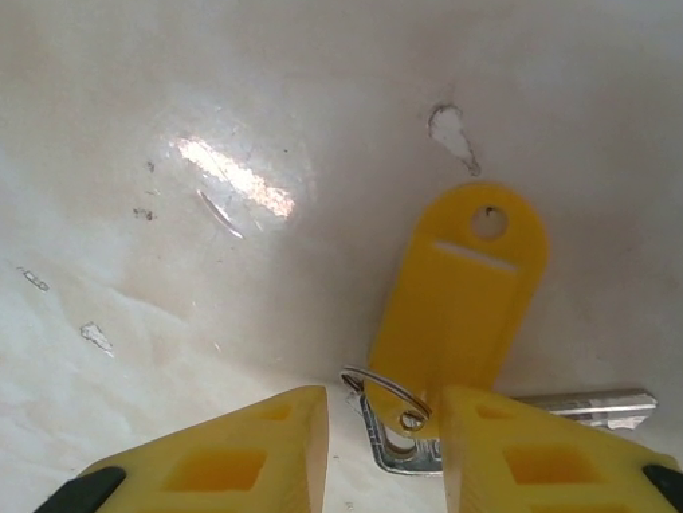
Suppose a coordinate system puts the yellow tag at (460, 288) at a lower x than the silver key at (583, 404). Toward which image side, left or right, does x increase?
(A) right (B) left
(A) right
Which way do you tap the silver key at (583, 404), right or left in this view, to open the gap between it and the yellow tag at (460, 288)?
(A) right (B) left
(A) right
